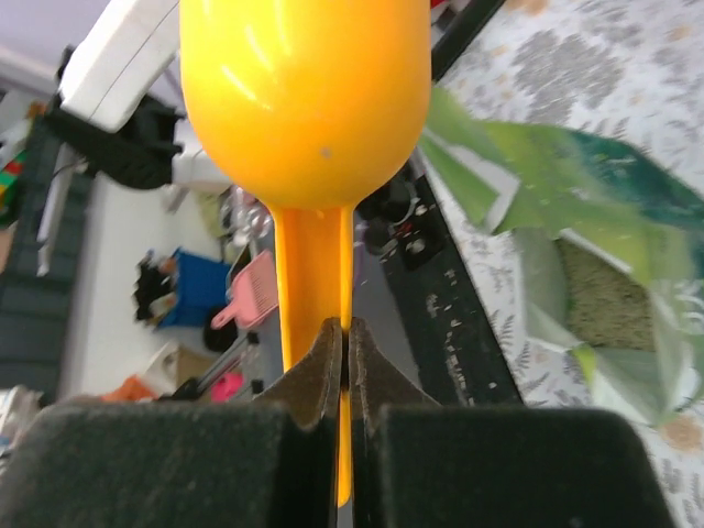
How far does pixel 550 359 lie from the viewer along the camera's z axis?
17.23 inches

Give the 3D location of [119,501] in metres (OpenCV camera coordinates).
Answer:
(-0.016, 0.016, 0.030)

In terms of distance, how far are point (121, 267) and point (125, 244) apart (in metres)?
0.171

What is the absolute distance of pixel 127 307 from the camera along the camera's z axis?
93.27 inches

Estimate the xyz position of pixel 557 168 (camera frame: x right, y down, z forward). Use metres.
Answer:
(0.139, -0.068, 0.292)

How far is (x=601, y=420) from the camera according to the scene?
0.111 ft

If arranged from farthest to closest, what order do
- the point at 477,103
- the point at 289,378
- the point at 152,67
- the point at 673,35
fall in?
the point at 477,103
the point at 673,35
the point at 152,67
the point at 289,378

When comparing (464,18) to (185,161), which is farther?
(464,18)

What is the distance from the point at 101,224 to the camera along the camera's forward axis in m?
2.533

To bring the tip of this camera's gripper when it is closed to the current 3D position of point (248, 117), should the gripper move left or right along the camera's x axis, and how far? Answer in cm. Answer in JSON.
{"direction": "left", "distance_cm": 2.0}

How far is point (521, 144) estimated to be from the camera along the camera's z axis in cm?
29.9

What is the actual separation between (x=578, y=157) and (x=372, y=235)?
0.416 meters

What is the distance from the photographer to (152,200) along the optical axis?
286.2 centimetres

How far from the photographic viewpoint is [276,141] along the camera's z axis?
9.1 cm

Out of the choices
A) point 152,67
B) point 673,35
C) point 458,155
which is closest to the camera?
point 458,155

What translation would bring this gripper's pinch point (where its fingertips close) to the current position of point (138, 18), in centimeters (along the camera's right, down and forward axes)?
(-16.5, -21.4, 18.3)

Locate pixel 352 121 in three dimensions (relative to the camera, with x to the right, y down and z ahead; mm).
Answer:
(0, -31, 90)

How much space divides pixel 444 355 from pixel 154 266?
223.1 centimetres

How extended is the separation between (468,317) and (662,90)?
302 mm

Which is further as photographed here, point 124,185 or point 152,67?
point 124,185

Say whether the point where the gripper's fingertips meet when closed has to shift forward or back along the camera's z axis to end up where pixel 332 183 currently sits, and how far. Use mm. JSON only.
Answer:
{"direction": "back", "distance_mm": 50}

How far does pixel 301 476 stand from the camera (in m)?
0.051

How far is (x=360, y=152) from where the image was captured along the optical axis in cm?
9.5

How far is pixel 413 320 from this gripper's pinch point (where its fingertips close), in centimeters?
45.6

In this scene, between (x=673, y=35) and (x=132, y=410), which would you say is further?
(x=673, y=35)

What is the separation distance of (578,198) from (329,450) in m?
0.274

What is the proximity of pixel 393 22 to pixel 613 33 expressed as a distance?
0.503m
